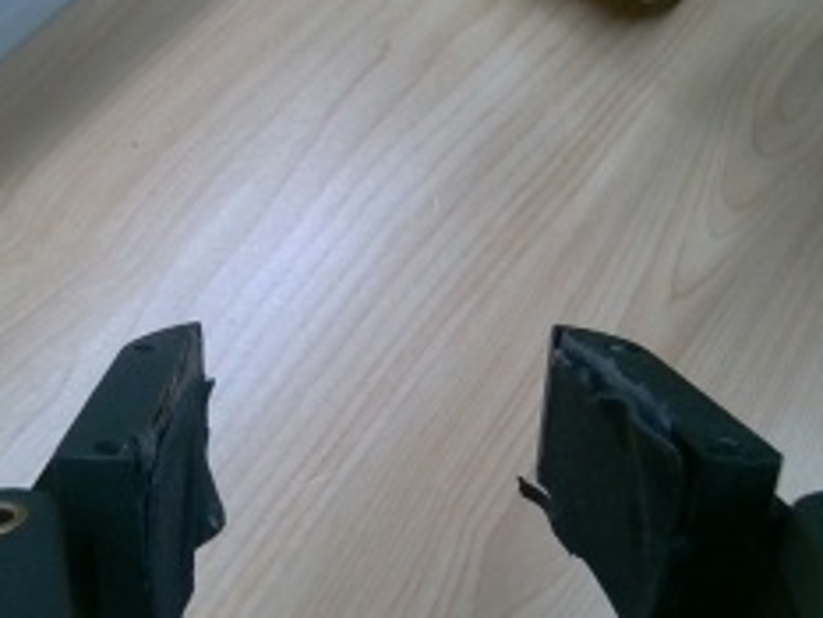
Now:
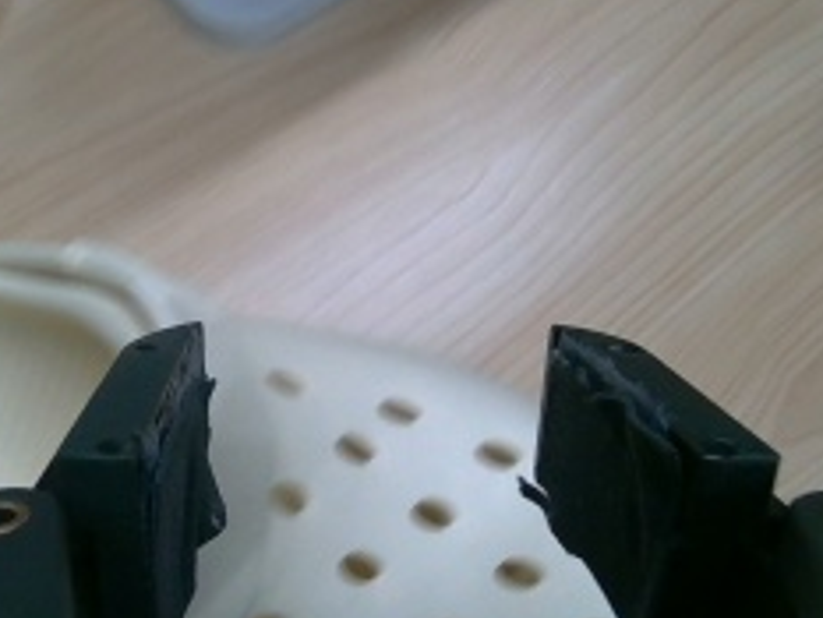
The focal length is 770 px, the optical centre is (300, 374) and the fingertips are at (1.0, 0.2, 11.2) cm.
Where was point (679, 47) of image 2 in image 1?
[298, 154]
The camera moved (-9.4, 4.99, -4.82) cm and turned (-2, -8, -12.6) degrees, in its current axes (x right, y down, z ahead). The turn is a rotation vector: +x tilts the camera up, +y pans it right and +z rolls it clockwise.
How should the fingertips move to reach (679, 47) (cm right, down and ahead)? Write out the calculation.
Same point in image 1: (298, 154)
Lens distortion: small
Corrected for the turn = (298, 154) rotated by (2, 8, 12.6) degrees = (458, 138)
Shift in x = 458 - 679 = -221 px
Pixels from centre = 458 - 300 = 158 px
Depth = (focal length × move right - pixels from centre × move ahead) / shift = (770 × (-9.4) - 158 × (-4.82)) / (-221) = (-7238 - (-761.56)) / (-221) = -6476.44 / (-221) = 29.3 cm
Right of the camera ≈ 14.6 cm
Down from the camera ≈ -12.6 cm
From the fingertips = (right, down, depth) - fingertips = (14.6, -12.6, 29.3) - (1.0, 0.2, 11.2) = (13.6, -12.8, 18.1) cm
Between the fingers? no
